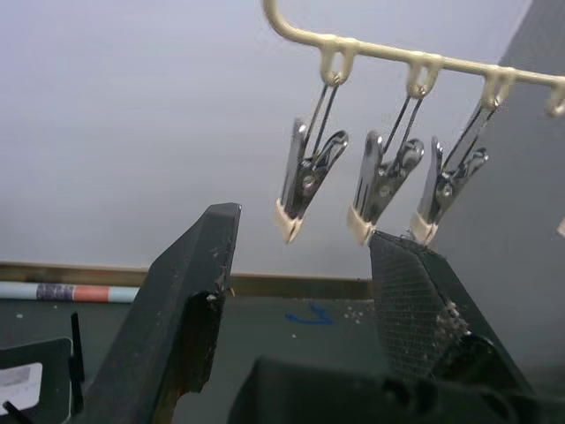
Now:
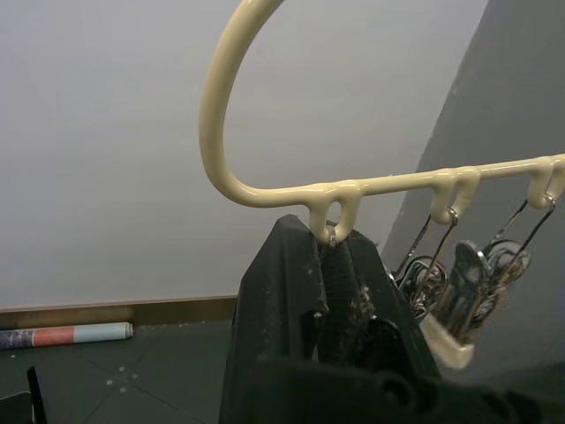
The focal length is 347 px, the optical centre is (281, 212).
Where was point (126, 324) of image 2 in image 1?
hidden
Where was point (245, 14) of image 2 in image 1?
out of view
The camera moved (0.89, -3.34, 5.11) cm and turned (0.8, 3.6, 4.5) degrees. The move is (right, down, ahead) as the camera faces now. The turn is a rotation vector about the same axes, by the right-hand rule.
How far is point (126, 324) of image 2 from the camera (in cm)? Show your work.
Match in image 1: hidden, so can't triangulate
Depth ≈ 93.9 cm
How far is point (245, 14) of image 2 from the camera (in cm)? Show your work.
Match in image 1: out of view, so can't triangulate
Depth ≈ 6.1 cm
